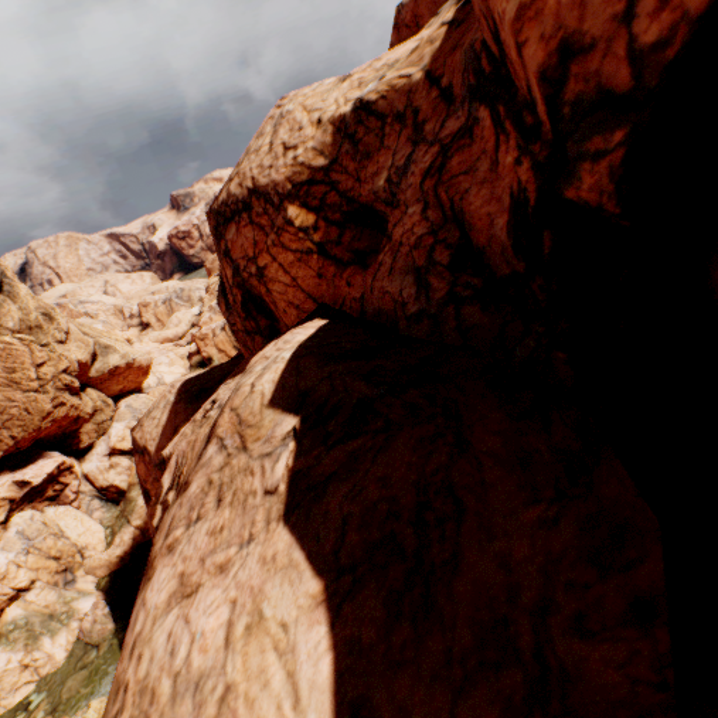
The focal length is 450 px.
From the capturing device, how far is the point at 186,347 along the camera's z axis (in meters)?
60.5

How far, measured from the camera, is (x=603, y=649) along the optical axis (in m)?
4.37

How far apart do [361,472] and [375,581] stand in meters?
1.68

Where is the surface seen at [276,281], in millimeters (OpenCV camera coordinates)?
(-2668, -2469, 14628)

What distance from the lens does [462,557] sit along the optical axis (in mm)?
5283

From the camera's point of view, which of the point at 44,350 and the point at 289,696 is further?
the point at 44,350

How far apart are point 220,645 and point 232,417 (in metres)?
4.95

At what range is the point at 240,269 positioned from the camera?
15.8m

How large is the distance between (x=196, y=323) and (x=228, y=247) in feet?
170

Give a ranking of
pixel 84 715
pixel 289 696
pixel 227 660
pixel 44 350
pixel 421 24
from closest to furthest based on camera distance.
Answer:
pixel 289 696, pixel 227 660, pixel 421 24, pixel 84 715, pixel 44 350

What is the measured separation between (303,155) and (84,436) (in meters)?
40.4

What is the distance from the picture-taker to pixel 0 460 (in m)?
35.7

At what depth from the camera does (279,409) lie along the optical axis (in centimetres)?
903

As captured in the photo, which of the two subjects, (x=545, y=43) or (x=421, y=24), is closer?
(x=545, y=43)

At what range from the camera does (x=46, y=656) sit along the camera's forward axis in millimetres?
28470

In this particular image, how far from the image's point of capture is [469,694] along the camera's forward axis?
4.52 m

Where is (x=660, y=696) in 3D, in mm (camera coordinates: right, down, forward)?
(2825, 3172, 4199)

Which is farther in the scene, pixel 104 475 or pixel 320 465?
pixel 104 475

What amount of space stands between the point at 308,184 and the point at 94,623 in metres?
33.1

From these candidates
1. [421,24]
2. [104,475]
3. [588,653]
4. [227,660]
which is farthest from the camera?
[104,475]

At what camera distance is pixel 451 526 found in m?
5.61

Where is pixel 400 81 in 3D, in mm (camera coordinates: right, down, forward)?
(943, -6508, 11037)

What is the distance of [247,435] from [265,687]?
4816 mm
